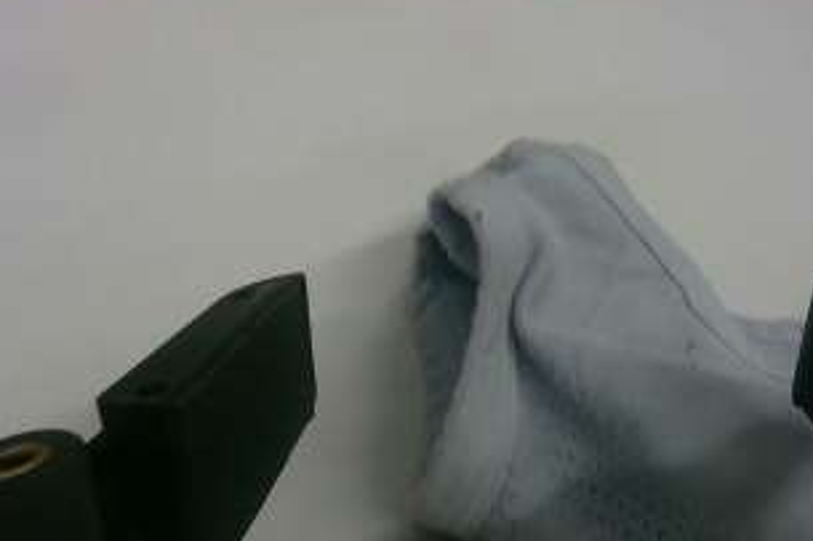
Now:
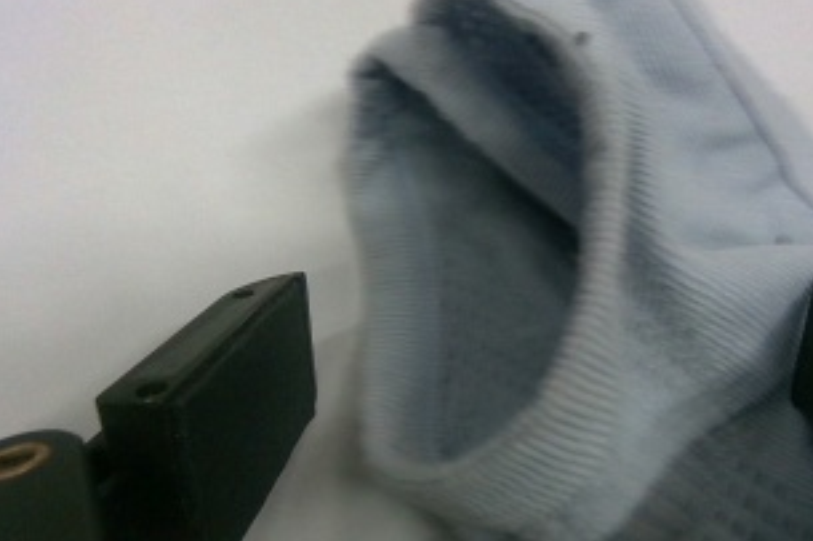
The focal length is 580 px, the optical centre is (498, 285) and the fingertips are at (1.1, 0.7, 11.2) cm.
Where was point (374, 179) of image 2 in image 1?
[429, 309]
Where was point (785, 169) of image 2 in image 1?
[686, 295]
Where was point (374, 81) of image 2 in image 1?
[428, 241]
